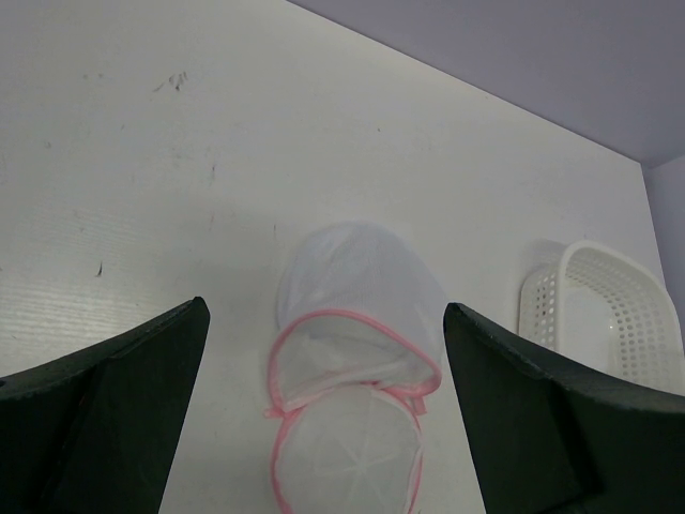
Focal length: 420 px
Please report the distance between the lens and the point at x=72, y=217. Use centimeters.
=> 36.2 centimeters.
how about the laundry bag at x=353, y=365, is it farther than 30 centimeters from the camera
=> Yes.
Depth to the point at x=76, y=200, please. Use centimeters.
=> 36.6 centimeters.
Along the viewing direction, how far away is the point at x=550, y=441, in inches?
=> 2.9 inches.
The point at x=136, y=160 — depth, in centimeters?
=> 39.9 centimeters.
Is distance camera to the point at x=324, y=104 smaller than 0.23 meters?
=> No.
